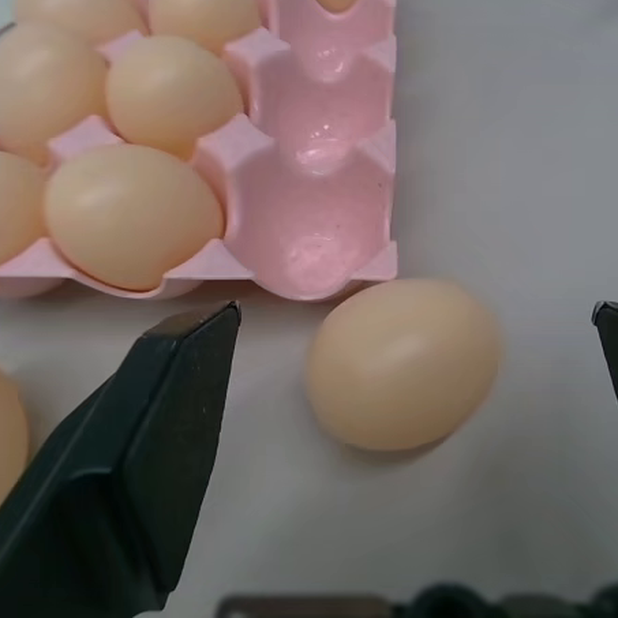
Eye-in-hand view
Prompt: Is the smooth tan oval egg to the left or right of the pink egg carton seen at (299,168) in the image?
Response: right

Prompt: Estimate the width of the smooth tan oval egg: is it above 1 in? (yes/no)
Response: yes

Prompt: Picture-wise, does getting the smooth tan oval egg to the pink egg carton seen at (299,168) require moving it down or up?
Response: up

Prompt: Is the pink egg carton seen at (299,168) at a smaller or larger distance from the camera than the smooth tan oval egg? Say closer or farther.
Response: farther

